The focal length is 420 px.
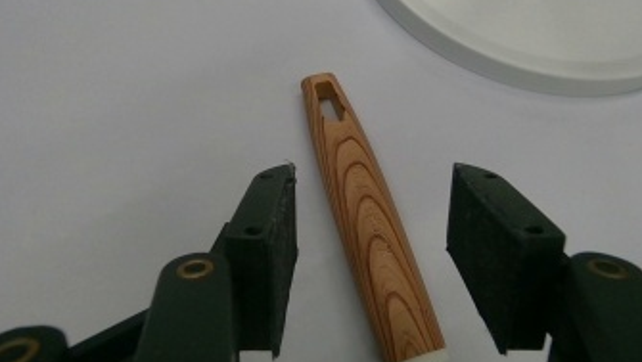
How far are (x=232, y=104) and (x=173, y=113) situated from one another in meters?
0.03

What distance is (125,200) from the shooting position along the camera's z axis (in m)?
0.16

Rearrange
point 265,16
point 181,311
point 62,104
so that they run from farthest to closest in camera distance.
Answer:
point 265,16
point 62,104
point 181,311

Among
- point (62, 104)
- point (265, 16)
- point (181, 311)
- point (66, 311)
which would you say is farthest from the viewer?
point (265, 16)

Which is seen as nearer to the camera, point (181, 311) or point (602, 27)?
point (181, 311)

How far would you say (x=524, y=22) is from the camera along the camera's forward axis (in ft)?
0.67

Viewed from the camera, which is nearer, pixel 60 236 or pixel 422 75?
pixel 60 236

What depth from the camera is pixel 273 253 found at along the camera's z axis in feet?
0.25

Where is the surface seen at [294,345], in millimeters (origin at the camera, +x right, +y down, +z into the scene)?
(-9, 56, 142)

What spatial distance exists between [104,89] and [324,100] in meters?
0.10

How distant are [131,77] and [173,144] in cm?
4.1

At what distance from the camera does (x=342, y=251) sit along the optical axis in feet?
0.52

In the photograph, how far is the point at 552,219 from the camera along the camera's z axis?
0.17m

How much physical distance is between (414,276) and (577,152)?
102mm

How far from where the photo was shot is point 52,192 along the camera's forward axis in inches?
6.39

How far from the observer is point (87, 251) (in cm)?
15.3

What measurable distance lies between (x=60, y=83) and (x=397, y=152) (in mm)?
151

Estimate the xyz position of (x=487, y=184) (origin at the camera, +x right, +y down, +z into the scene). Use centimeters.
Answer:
(3.6, 0.1, 9.0)

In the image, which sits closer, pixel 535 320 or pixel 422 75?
pixel 535 320

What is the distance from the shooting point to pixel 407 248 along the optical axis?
0.470ft

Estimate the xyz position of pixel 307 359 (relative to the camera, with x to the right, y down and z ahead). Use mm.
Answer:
(-4, 60, 141)

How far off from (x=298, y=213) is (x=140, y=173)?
0.07 metres

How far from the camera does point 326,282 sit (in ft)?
0.50
